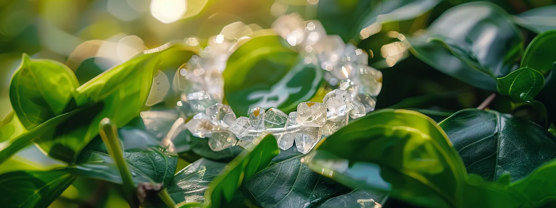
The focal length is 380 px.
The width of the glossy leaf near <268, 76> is 4.4 cm.
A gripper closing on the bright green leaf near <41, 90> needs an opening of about 2.4 cm.
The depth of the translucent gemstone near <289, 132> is 14.3 cm.
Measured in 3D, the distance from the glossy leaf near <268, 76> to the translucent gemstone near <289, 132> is 4.2 cm.
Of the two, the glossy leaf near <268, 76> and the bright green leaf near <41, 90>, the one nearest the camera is the bright green leaf.
